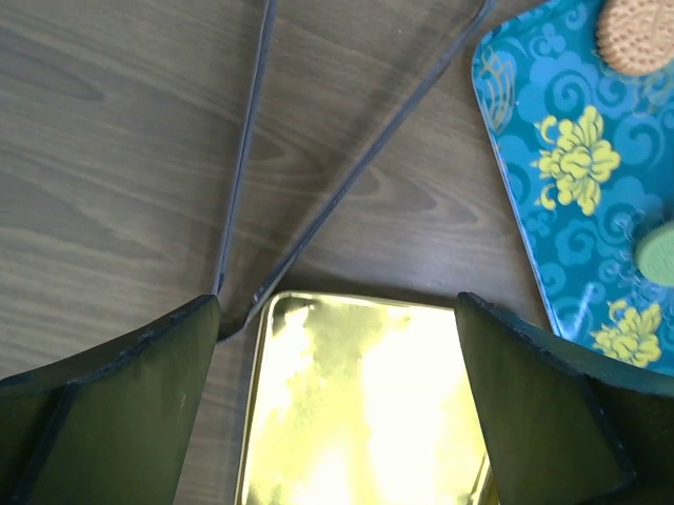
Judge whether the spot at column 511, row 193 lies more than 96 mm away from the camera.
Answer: yep
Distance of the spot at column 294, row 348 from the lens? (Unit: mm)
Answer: 247 mm
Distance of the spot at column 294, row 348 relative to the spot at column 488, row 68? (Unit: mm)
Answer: 193 mm
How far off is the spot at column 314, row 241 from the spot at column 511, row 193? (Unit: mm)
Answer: 112 mm
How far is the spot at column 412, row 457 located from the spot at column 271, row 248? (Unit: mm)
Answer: 168 mm
